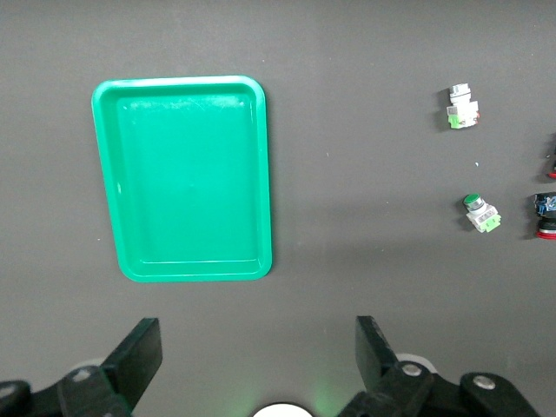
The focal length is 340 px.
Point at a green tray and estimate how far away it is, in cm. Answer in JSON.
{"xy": [182, 141], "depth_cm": 54.8}
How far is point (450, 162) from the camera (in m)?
0.56
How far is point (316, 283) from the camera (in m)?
0.61
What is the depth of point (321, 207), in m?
0.58
